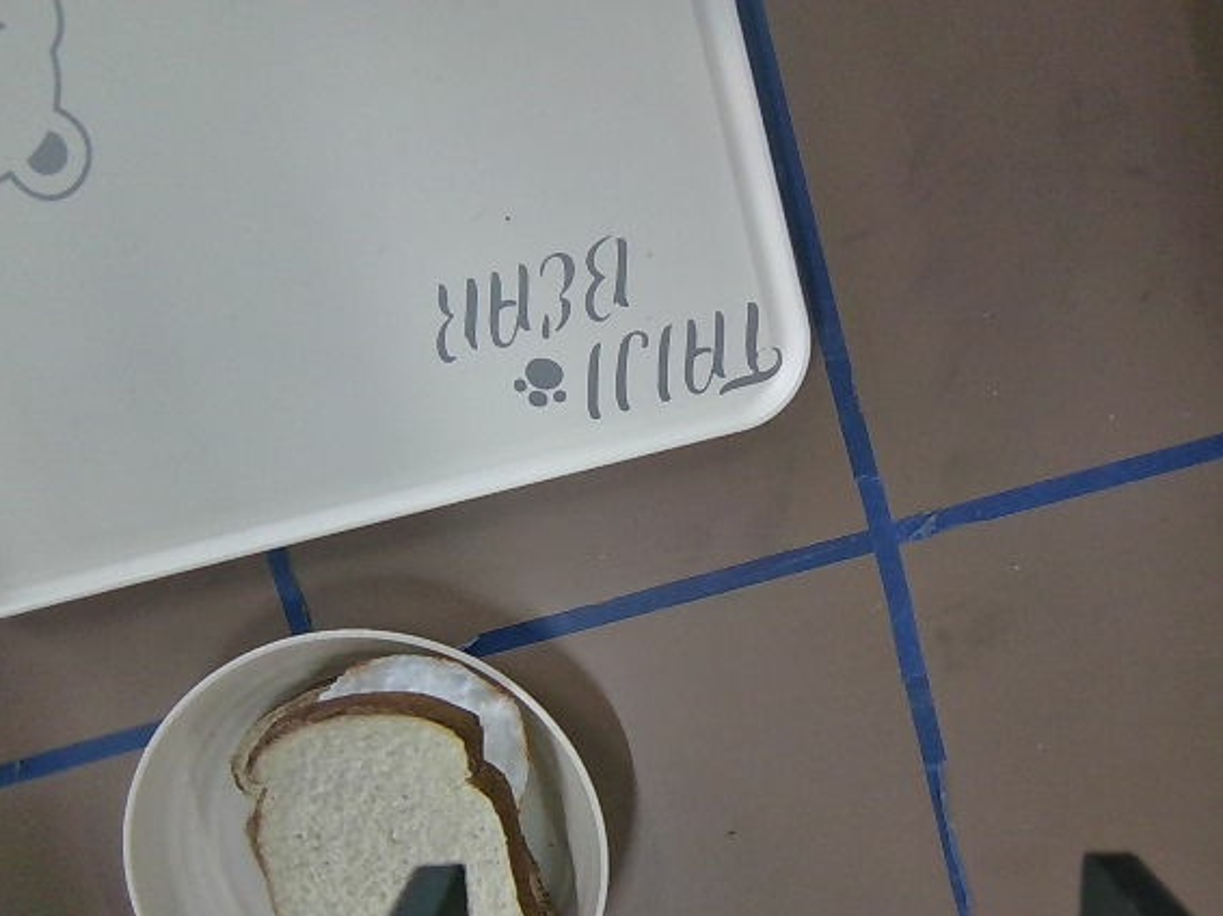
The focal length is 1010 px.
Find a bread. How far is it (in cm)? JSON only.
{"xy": [374, 787], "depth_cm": 38.2}
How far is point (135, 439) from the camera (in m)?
0.41
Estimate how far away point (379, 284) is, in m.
0.40
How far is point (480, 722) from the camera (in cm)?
40.3
